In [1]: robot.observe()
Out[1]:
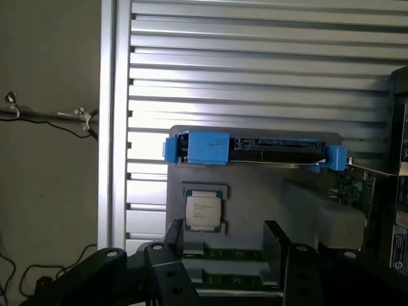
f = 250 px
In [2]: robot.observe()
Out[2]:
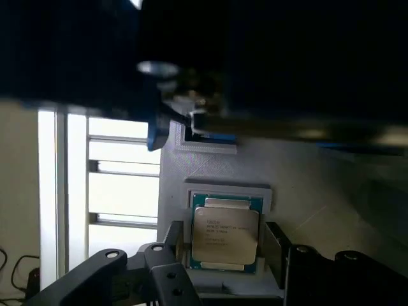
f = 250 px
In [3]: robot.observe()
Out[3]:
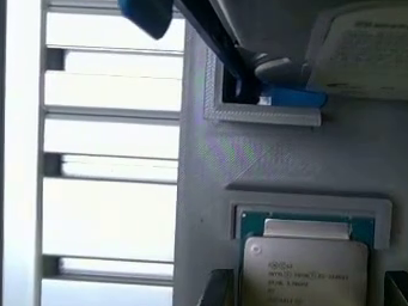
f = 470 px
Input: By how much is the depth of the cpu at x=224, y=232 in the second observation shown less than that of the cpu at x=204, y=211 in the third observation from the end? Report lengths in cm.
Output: 14.2 cm
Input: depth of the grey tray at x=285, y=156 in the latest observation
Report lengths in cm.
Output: about 16.4 cm
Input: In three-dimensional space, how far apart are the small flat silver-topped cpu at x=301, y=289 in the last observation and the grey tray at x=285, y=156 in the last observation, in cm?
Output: about 4.6 cm
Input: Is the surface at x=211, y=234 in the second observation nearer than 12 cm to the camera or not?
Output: no
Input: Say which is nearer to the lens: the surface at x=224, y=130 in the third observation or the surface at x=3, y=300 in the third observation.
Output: the surface at x=224, y=130 in the third observation
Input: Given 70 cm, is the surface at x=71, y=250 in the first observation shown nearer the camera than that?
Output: no
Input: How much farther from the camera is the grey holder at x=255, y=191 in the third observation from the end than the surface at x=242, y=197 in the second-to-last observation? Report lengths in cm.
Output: 15.3 cm
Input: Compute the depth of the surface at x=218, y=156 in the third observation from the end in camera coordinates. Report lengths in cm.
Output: about 15.8 cm
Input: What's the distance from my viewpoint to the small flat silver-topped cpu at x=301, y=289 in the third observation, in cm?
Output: about 15.3 cm
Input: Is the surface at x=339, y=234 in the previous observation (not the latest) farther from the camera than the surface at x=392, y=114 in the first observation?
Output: no
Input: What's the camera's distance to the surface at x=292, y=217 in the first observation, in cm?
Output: about 31.6 cm
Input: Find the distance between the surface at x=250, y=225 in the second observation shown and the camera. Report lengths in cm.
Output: about 16.0 cm
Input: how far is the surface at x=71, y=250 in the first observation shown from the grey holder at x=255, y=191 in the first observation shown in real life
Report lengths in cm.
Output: about 116.4 cm
